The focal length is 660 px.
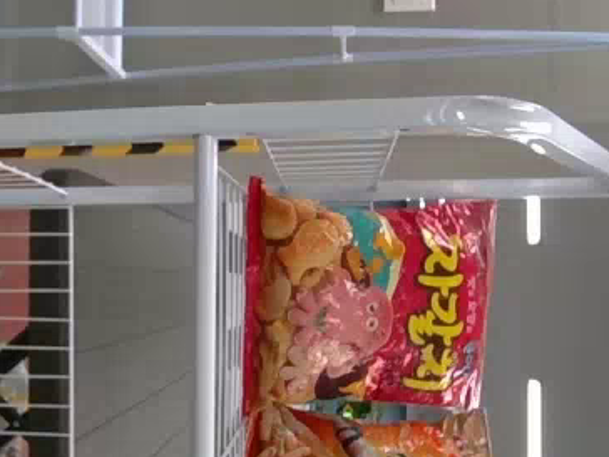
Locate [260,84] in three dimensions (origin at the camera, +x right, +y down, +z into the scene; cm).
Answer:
(-11.2, -35.3, 163.4)

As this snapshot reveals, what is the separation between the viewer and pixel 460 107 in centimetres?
31.4

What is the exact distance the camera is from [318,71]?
1.629 meters

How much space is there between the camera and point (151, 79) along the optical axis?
1643 mm

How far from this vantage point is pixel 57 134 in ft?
1.069

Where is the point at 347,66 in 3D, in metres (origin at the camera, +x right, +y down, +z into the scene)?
(0.097, -0.388, 1.626)

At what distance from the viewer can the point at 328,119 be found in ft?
1.059

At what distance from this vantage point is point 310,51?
64.93 inches

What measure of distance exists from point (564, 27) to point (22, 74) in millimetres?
1329

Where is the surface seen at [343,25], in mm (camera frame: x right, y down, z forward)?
(90, -488, 1639)

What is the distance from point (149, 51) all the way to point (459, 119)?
147.8 cm

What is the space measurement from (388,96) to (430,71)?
0.111m

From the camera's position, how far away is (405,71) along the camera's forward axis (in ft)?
5.309

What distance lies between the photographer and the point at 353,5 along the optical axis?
1.642 meters

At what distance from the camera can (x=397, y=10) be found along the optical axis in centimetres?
163.6
